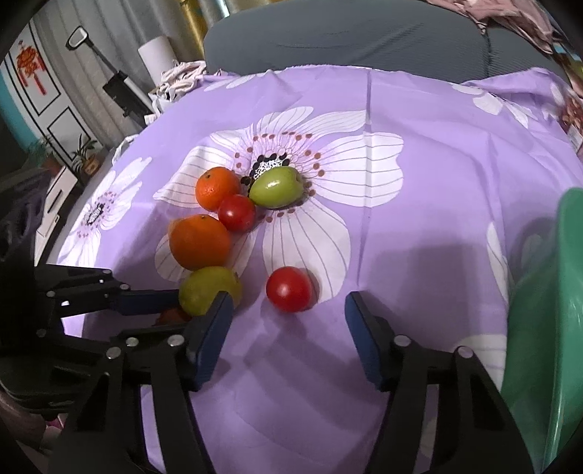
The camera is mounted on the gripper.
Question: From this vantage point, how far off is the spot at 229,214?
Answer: ~17.7 cm

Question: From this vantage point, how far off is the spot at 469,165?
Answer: ~14.1 cm

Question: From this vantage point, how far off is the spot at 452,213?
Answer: ~12.8 cm

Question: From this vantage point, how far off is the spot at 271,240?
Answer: ~18.0 cm

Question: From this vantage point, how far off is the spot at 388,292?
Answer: ~12.2 cm

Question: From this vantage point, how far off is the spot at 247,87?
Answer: ~38.4 cm

